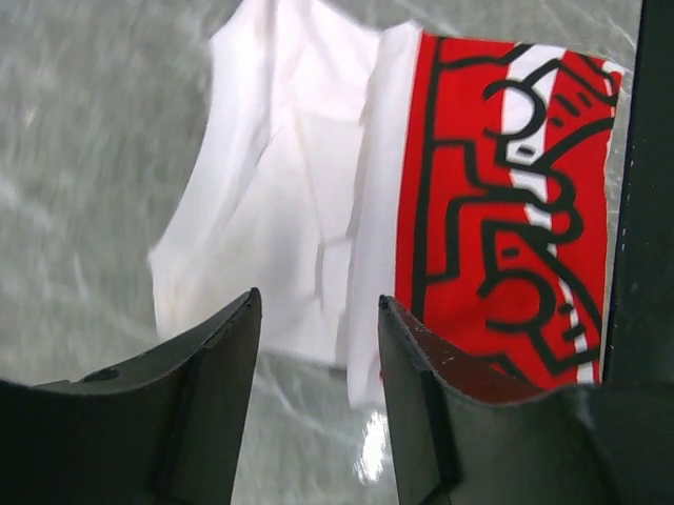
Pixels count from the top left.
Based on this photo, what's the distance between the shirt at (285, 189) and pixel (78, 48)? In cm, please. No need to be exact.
approximately 16 cm

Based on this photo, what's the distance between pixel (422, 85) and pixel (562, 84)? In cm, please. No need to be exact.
approximately 8 cm

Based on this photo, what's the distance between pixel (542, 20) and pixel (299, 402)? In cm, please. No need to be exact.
approximately 33 cm

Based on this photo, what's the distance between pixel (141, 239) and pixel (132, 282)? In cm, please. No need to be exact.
approximately 3 cm

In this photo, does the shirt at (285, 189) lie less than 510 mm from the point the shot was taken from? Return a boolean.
true

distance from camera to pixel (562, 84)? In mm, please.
approximately 247 mm

